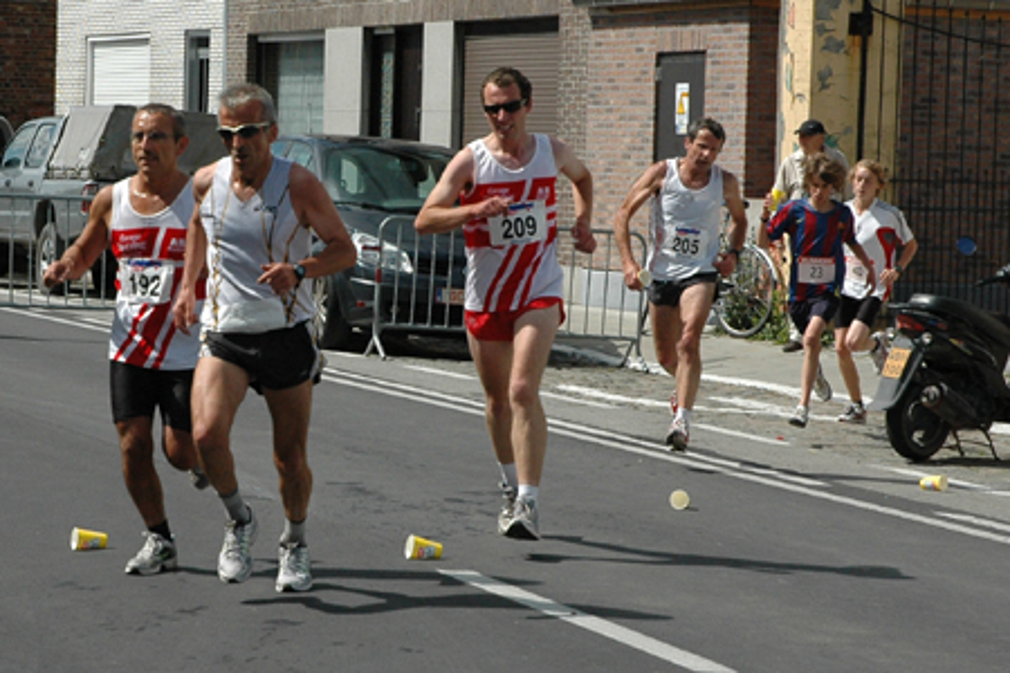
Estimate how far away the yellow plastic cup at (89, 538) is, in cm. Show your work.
Endpoints: (70, 538), (107, 543)
Actual span: about 15.5 cm
Span in the image = sqrt((107 - 70)^2 + (543 - 538)^2) = 37 px
Focal length: about 3190 px
Depth = focal length * actual span / span in the image = 3190 * 15.5 / 37 = 1336.4 cm
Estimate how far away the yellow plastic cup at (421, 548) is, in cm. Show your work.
Endpoints: (404, 547), (443, 547)
Actual span: about 15.6 cm
Span in the image = 443 - 404 = 39 px
Depth = focal length * actual span / span in the image = 3190 * 15.6 / 39 = 1276.0 cm
